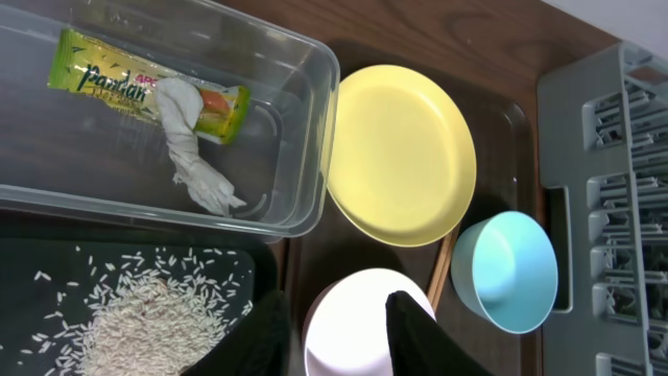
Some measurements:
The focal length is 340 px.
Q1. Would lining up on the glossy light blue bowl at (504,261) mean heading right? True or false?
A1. true

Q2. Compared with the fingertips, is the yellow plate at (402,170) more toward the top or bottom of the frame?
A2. top

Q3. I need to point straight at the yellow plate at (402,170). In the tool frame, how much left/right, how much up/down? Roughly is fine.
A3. 7cm right, 7cm down

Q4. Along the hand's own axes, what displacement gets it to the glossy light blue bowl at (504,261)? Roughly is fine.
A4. 19cm right, 17cm down, 24cm forward

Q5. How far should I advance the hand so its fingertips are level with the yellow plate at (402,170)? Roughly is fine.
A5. 26cm

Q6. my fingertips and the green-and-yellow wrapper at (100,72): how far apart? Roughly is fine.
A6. 26cm

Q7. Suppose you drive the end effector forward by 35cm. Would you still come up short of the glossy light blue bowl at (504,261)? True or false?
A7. false

